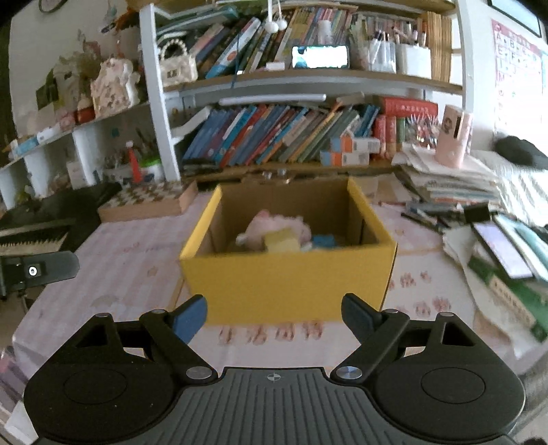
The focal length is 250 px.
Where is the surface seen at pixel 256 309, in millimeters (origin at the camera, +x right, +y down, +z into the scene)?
(-22, 85, 288)

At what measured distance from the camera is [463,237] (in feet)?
1.305

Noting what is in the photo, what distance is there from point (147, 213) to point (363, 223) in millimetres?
520

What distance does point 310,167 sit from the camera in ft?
2.345

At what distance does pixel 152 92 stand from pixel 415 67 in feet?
2.366

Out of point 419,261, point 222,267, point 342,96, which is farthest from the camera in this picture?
point 342,96

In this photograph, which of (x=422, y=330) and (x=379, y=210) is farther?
(x=379, y=210)

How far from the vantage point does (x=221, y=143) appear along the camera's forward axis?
2.388ft

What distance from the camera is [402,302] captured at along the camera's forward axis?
31.8cm

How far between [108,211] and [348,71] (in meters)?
0.750

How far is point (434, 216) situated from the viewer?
19.26 inches

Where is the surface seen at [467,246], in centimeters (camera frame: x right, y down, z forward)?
(35.3, 1.9, 37.3)

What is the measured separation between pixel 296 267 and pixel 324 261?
0.028 meters

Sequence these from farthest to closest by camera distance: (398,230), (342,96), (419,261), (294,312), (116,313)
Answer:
(342,96) → (398,230) → (419,261) → (116,313) → (294,312)

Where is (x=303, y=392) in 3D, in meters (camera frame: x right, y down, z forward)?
(0.006, 0.034, 0.048)

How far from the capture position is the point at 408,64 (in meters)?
0.505

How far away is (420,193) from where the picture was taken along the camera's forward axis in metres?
0.576

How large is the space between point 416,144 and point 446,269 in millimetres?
461

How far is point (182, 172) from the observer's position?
28.62 inches

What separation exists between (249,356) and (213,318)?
0.215 ft

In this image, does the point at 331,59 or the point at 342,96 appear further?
the point at 342,96

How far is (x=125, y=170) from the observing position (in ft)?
2.701
